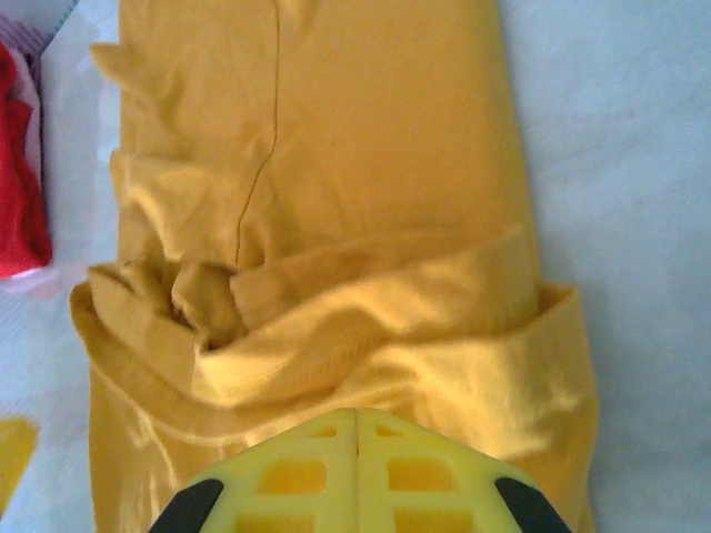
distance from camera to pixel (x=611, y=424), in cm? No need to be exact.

11

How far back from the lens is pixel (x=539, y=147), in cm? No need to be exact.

13

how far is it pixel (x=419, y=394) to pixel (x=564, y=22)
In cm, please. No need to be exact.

11

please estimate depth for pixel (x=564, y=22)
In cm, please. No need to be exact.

12

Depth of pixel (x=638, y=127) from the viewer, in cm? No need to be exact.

11

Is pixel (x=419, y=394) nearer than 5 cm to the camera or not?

no

